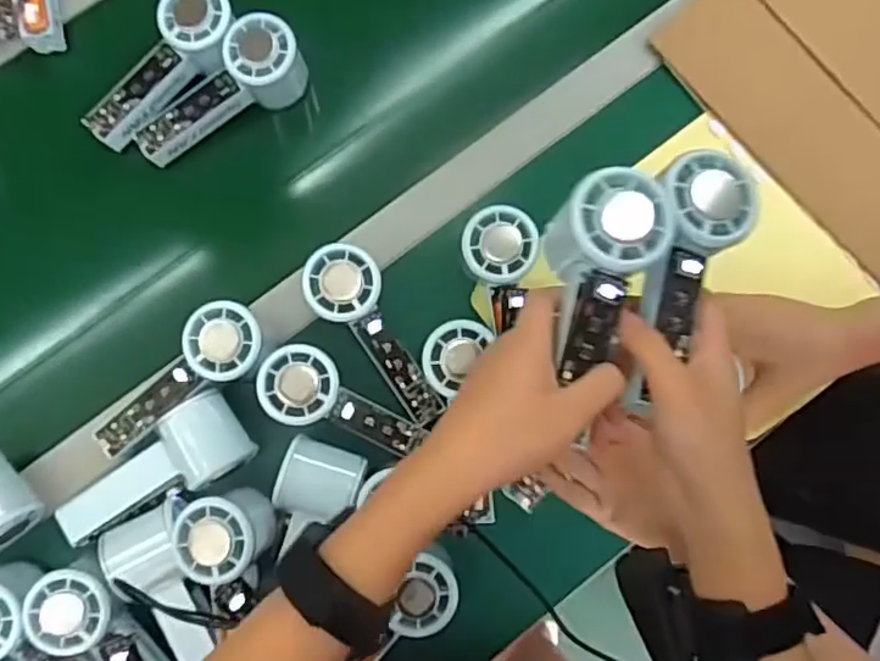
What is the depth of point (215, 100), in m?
0.54
